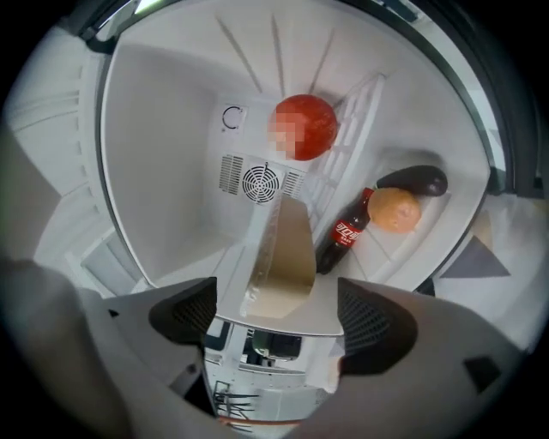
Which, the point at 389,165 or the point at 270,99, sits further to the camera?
the point at 389,165

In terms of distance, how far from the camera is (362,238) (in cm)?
25.8

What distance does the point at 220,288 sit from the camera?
0.760 ft

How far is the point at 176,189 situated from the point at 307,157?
23.2 centimetres

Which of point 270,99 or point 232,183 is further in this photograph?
point 232,183

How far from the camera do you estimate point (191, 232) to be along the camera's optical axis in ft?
0.98

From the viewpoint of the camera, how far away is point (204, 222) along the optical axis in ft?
1.12

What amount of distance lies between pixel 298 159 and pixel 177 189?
22.2 cm

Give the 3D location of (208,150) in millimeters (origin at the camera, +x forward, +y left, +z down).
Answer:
(251, 147, -149)

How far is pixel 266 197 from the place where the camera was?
28.7cm

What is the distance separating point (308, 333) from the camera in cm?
19.9

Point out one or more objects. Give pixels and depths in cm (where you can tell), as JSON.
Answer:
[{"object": "dark eggplant", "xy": [414, 181]}, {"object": "container", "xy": [279, 257]}, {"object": "red ball-like fruit", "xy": [304, 127], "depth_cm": 11.7}, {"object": "cola bottle", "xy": [345, 233], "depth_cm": 25.8}]

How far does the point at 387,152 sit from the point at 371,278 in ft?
0.86

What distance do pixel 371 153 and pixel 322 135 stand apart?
18.5cm

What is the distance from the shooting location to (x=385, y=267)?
18.1 cm

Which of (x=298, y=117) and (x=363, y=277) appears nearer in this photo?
(x=298, y=117)

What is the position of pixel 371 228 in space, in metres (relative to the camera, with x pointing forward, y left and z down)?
(0.241, -0.208, 0.023)

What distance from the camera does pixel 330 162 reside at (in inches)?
5.52
